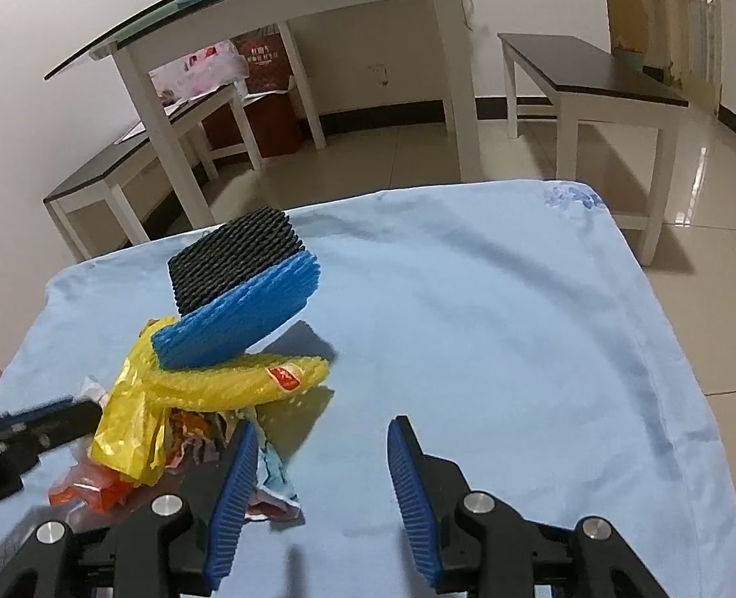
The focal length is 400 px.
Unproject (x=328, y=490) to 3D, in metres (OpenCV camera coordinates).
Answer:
(-0.016, 0.084, 0.163)

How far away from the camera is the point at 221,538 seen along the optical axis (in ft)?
0.226

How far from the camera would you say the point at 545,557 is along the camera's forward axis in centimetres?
6.3

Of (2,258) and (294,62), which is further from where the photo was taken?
(294,62)

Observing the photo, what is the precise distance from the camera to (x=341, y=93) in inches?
67.61

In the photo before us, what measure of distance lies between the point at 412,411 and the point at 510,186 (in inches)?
7.66

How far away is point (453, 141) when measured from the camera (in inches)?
61.48

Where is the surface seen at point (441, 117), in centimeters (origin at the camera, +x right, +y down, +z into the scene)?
(35.6, -84.5, 172.6)

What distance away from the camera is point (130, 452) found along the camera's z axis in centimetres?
14.7

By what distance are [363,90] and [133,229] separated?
1236mm

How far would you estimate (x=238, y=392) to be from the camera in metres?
0.158

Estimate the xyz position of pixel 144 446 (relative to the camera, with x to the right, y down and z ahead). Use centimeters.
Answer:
(-9.9, 6.5, 15.1)

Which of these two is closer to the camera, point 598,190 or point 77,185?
point 77,185

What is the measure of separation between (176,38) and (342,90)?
126.1 cm

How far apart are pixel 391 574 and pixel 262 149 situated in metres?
1.870

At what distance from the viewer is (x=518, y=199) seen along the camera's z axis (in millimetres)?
278

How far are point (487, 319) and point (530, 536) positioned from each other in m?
0.160

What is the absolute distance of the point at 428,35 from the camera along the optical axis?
1476mm

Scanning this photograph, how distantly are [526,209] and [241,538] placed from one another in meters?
0.269

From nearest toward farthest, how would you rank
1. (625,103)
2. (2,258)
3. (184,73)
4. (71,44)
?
(625,103)
(2,258)
(71,44)
(184,73)

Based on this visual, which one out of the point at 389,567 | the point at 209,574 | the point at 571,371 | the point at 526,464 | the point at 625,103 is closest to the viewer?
the point at 209,574

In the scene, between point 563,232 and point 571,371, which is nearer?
point 571,371

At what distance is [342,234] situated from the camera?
0.299 metres
